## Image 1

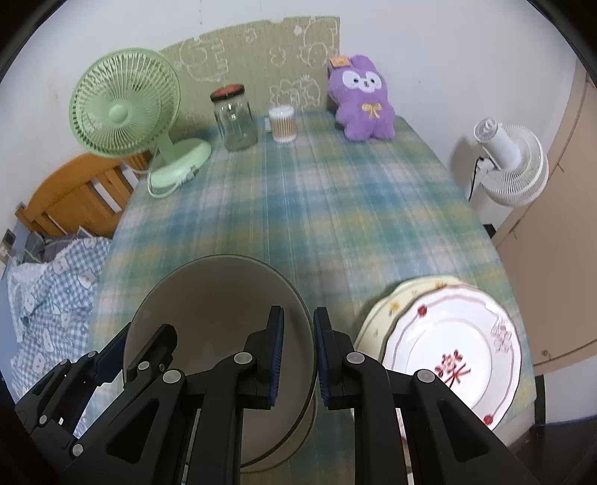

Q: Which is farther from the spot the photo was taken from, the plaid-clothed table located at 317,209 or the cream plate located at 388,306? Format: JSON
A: {"estimate": "plaid-clothed table"}
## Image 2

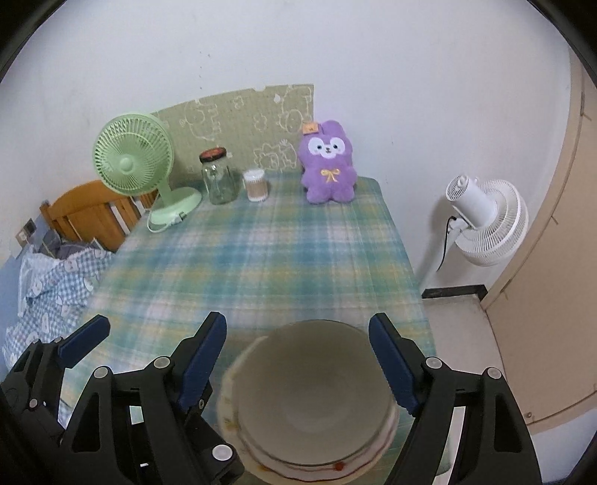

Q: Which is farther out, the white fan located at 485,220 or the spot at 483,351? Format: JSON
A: {"estimate": "spot at 483,351"}
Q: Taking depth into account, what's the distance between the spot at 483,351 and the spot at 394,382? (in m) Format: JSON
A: {"estimate_m": 1.30}
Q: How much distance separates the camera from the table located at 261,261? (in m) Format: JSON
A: {"estimate_m": 0.43}
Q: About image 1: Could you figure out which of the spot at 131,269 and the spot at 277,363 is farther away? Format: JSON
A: {"estimate": "spot at 131,269"}
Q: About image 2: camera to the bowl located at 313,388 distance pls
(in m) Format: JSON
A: {"estimate_m": 0.16}
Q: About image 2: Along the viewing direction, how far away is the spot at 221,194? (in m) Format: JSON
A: {"estimate_m": 0.56}
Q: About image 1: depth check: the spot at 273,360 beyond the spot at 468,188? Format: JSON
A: {"estimate": false}
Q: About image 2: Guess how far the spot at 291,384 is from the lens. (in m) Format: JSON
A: {"estimate_m": 0.17}
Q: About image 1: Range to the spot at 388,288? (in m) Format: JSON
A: {"estimate_m": 0.27}
